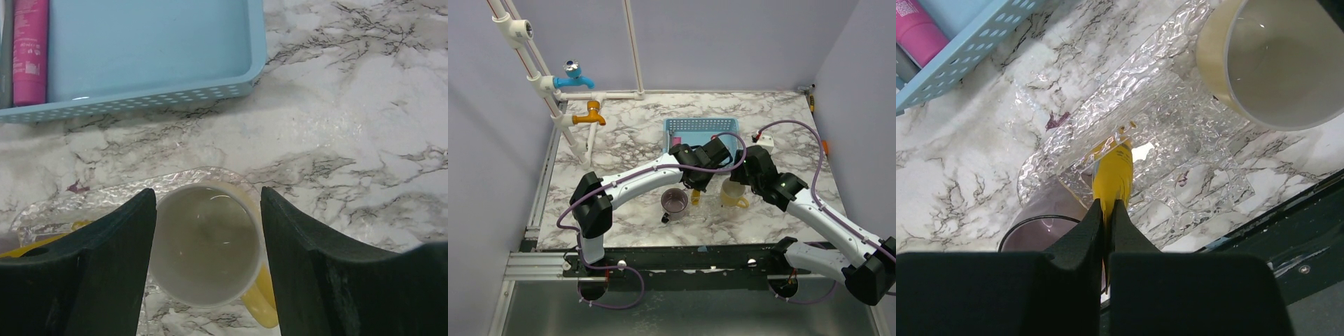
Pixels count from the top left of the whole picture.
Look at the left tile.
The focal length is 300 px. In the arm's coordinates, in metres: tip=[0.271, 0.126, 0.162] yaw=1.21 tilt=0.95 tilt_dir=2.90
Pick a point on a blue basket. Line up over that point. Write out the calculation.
Blue basket: at (150, 40)
Going straight down, the gripper lands at: (223, 191)
Offset right in the image ~ -0.090 m
Offset up in the image ~ 0.152 m
Image right, in the arm's axes = (cos(yaw), sin(yaw)) = (cos(1.21), sin(1.21)) = (0.353, 0.936)
Image up, in the arm's axes = (-sin(yaw), cos(yaw)) = (-0.936, 0.353)
Move = offset right * image right + offset up * image up = -0.090 * (0.353, 0.936) + 0.152 * (-0.936, 0.353) = (-0.174, -0.031) m
Goal = tip + move = (0.271, 0.126) + (-0.174, -0.031) = (0.097, 0.095) m
Distance to move = sqrt((-0.174)**2 + (-0.031)**2) = 0.177 m
Lined up before moving (within 0.02 m)? 0.177 >= 0.02, so no
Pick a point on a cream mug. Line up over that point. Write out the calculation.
Cream mug: at (206, 257)
Going straight down, the gripper lands at: (223, 191)
Offset right in the image ~ -0.026 m
Offset up in the image ~ -0.061 m
Image right, in the arm's axes = (cos(yaw), sin(yaw)) = (cos(1.21), sin(1.21)) = (0.353, 0.936)
Image up, in the arm's axes = (-sin(yaw), cos(yaw)) = (-0.936, 0.353)
Move = offset right * image right + offset up * image up = -0.026 * (0.353, 0.936) + (-0.061) * (-0.936, 0.353) = (0.048, -0.046) m
Goal = tip + move = (0.271, 0.126) + (0.048, -0.046) = (0.319, 0.080) m
Distance to move = sqrt(0.048**2 + (-0.046)**2) = 0.066 m
Lined up before moving (within 0.02 m)? 0.066 >= 0.02, so no
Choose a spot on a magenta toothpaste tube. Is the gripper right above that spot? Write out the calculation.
Magenta toothpaste tube: at (30, 36)
Going straight down, the gripper lands at: (223, 191)
Offset right in the image ~ -0.213 m
Offset up in the image ~ 0.158 m
Image right, in the arm's axes = (cos(yaw), sin(yaw)) = (cos(1.21), sin(1.21)) = (0.353, 0.936)
Image up, in the arm's axes = (-sin(yaw), cos(yaw)) = (-0.936, 0.353)
Move = offset right * image right + offset up * image up = -0.213 * (0.353, 0.936) + 0.158 * (-0.936, 0.353) = (-0.223, -0.144) m
Goal = tip + move = (0.271, 0.126) + (-0.223, -0.144) = (0.048, -0.018) m
Distance to move = sqrt((-0.223)**2 + (-0.144)**2) = 0.265 m
Lined up (within 0.02 m)? 0.265 >= 0.02, so no
